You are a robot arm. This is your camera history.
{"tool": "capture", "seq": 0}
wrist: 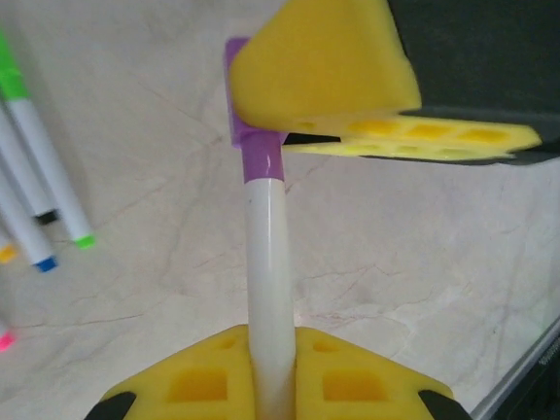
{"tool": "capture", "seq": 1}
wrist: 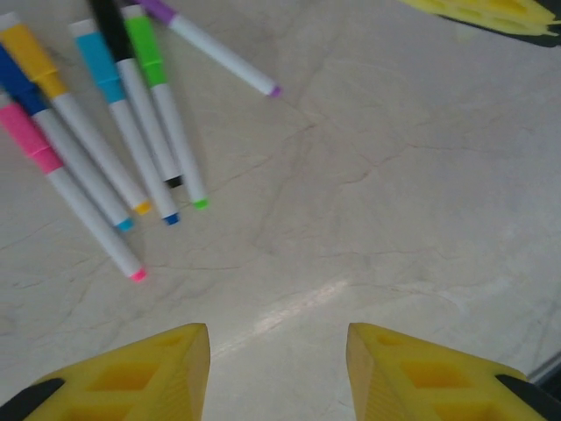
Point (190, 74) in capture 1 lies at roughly 8.0 inches from the camera.
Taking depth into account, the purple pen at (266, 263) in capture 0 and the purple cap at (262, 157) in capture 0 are 0.9 inches apart.
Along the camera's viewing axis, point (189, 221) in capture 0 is 8.3 inches out.
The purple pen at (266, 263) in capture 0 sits 3.1 inches from the camera.
